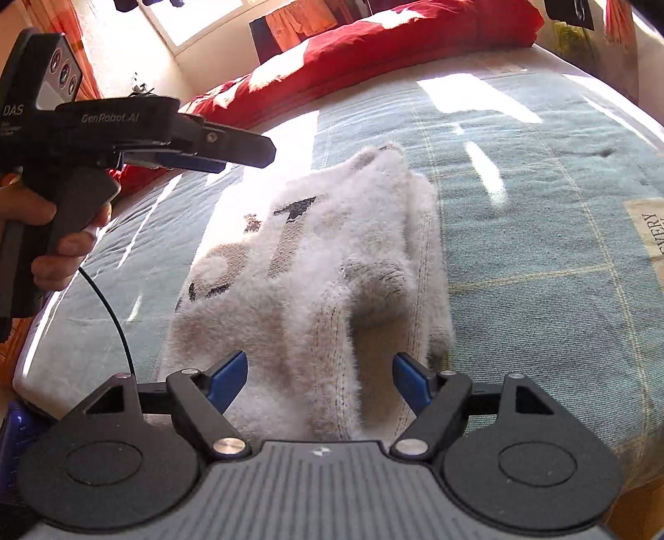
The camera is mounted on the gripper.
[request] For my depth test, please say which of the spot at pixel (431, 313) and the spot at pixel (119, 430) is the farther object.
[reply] the spot at pixel (431, 313)
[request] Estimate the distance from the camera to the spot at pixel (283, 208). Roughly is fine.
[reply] 284 mm
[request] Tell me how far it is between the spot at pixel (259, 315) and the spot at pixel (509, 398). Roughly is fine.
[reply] 165 mm
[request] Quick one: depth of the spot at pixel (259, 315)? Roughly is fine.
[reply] 205 mm
